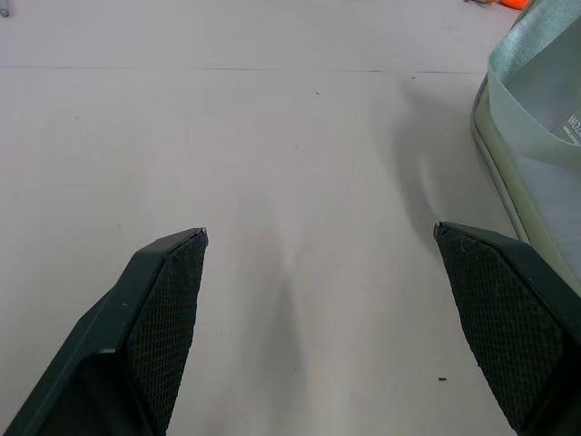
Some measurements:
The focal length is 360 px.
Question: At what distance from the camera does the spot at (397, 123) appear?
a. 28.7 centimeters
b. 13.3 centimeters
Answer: a

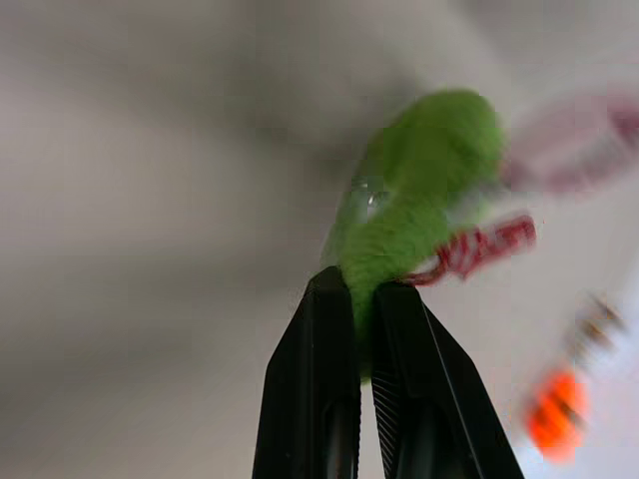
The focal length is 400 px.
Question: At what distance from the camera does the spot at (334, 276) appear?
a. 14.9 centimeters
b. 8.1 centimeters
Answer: b

